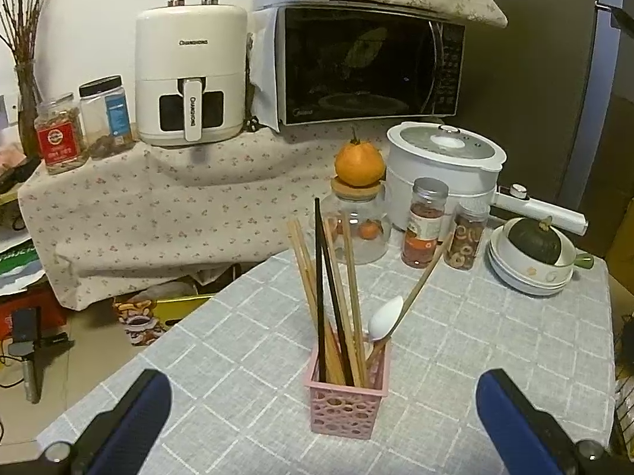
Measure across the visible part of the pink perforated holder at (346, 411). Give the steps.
True span ~ 7.1 cm
Edge pixels: (308, 387), (387, 392)
Span in pixels = sqrt((387 - 308)**2 + (392 - 387)**2) = 79 px
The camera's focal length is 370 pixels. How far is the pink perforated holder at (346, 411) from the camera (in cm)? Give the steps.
Distance from the camera = focal length * true span / span in pixels = 370 * 7.1 / 79 = 33.3 cm
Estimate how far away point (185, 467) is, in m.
0.332
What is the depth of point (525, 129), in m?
0.803
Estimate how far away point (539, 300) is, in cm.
55.3
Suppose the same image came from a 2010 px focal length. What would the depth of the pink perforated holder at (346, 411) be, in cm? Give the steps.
Distance from the camera = focal length * true span / span in pixels = 2010 * 7.1 / 79 = 180.6 cm
